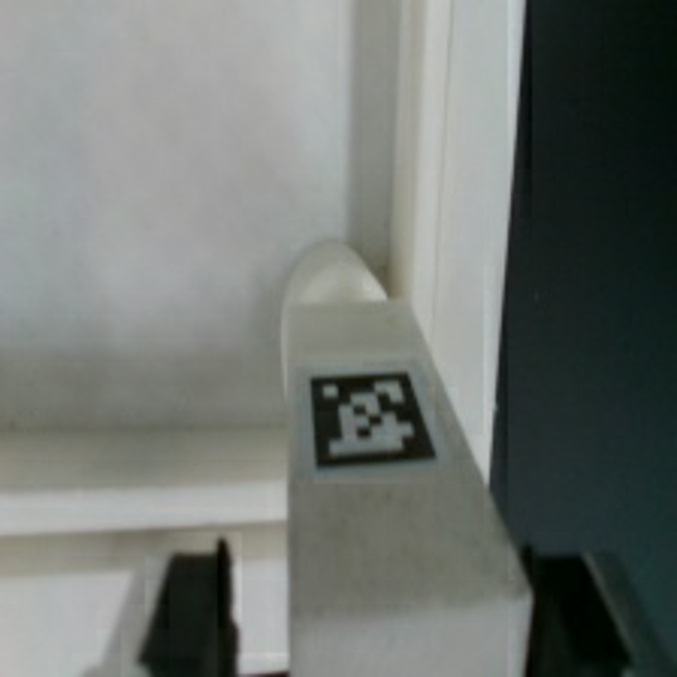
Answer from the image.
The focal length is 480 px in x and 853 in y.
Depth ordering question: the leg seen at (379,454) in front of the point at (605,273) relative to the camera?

Yes

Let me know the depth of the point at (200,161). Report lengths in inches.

Approximately 5.7 inches

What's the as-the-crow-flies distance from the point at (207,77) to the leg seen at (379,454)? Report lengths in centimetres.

Approximately 9.5 centimetres

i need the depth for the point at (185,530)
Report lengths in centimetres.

Approximately 13.5 centimetres

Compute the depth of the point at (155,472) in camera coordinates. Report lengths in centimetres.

Approximately 13.7 centimetres

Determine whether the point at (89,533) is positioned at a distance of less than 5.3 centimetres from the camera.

No

